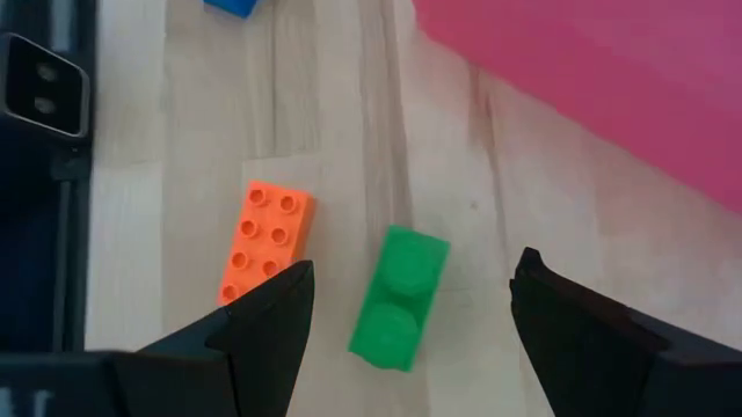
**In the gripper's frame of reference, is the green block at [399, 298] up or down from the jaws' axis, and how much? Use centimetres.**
3.7 cm down

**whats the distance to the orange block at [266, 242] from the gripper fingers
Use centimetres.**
9.8 cm

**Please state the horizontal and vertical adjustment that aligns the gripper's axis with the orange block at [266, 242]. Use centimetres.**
6.3 cm left, 2.4 cm down

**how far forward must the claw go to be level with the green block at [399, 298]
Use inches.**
1.7 in

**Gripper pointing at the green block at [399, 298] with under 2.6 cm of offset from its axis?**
no

